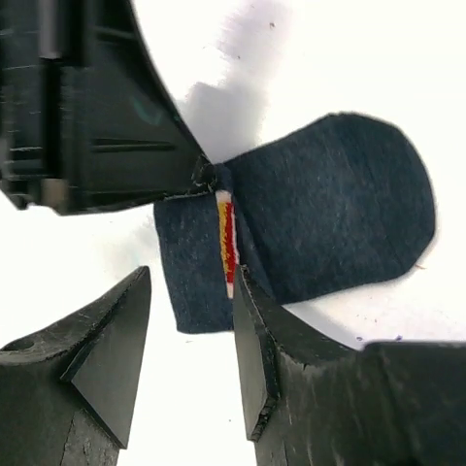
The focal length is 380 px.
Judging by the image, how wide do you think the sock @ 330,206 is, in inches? roughly 3.2 in
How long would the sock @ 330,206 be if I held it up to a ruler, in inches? around 5.2 in
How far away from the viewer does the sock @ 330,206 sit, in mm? Looks like 183 mm.
